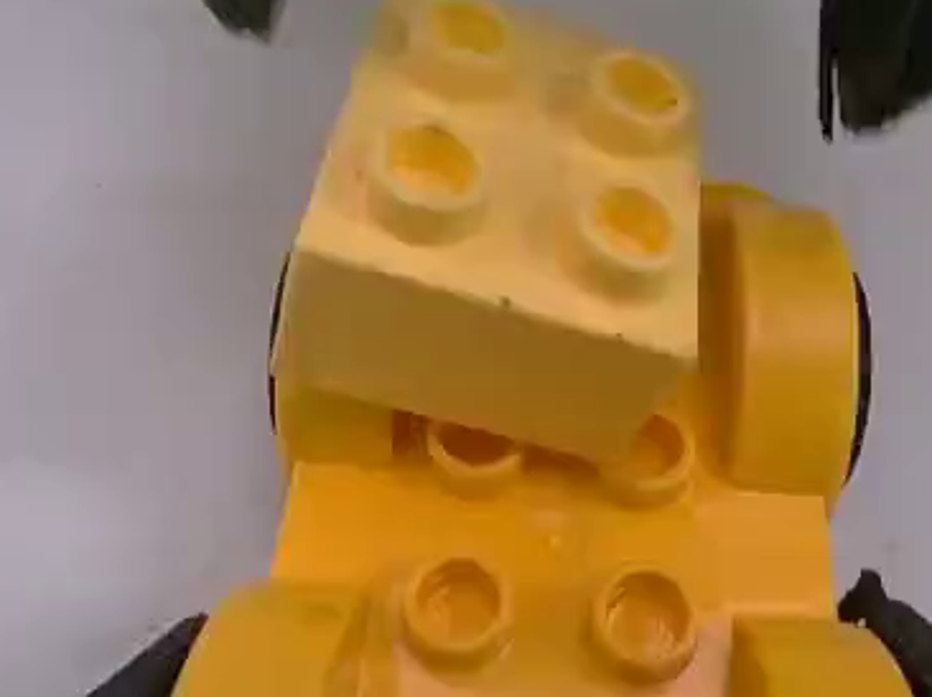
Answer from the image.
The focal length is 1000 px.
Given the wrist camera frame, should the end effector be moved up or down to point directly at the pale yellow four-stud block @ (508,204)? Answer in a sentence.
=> To point straight at the pale yellow four-stud block @ (508,204), the robot's hand shifts in its camera picture up.
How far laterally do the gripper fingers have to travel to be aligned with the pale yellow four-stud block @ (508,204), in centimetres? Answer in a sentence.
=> In the left-right direction, the pale yellow four-stud block @ (508,204) is displaced from the claw by 0.3 cm left.
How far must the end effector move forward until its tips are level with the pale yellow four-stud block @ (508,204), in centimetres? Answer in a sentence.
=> Along where the gripper points, the separation between its tips and the pale yellow four-stud block @ (508,204) is 0.7 cm.
